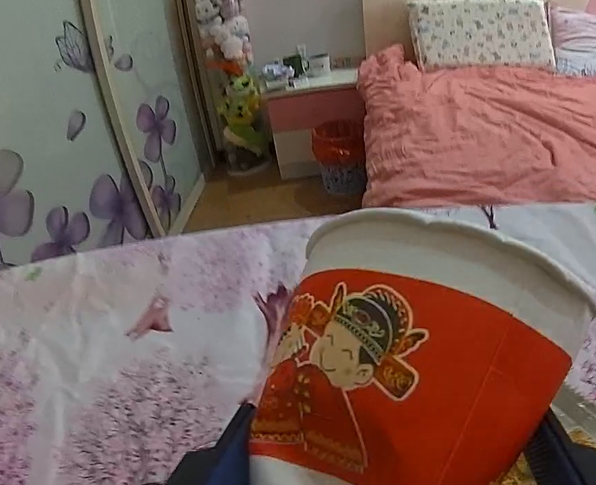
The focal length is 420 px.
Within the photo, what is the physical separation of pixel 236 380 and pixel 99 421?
3.69 inches

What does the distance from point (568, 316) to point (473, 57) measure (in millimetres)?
1863

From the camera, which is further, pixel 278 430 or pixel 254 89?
pixel 254 89

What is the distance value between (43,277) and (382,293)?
1.303 feet

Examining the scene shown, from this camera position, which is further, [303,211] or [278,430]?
[303,211]

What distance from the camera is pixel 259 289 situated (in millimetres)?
290

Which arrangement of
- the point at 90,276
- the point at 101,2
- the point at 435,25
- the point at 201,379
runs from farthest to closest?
the point at 435,25 → the point at 101,2 → the point at 90,276 → the point at 201,379

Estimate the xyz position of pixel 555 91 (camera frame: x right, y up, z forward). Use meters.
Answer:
(0.953, 0.632, 1.361)

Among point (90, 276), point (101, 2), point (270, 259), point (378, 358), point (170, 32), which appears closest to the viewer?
point (378, 358)

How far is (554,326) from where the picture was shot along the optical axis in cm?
8.2

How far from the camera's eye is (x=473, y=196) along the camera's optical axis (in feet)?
2.69

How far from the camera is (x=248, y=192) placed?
2.02 m

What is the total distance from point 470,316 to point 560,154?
1.09m

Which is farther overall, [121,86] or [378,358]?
[121,86]

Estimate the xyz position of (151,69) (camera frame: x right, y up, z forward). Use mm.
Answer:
(-649, 736, 1630)

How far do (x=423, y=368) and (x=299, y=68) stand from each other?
2.00m

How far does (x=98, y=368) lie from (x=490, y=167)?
2.932 ft

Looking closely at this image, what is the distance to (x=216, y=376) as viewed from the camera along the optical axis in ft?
0.77

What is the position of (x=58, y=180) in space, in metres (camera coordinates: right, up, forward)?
(-0.718, 0.204, 1.102)

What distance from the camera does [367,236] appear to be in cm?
10.8

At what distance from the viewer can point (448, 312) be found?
89 mm

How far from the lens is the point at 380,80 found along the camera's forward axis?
60.61 inches

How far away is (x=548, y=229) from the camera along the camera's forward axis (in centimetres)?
28.7
